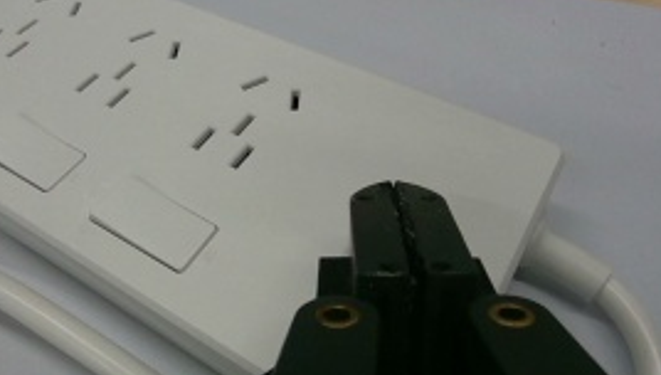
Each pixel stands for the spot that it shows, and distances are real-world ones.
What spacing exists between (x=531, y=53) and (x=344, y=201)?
0.355ft

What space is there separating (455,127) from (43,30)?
13.2 cm

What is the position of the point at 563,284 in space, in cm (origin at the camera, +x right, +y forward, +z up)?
(5.8, 13.1, -2.4)

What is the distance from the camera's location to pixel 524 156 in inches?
5.19

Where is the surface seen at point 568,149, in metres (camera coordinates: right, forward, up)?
(0.074, 0.164, 0.012)

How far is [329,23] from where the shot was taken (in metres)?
0.208

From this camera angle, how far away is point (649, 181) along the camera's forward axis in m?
0.155

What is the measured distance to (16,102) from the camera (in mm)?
153

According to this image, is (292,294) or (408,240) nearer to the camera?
(408,240)

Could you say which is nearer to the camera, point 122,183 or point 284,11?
point 122,183

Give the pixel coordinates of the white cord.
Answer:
(11, 294)

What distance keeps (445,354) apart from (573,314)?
7.4 cm

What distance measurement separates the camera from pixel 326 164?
133mm

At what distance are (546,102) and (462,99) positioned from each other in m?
0.028

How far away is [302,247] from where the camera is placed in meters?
0.119

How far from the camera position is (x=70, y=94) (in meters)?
0.153

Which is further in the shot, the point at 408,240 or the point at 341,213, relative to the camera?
the point at 341,213

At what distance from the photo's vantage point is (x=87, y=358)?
11.6cm
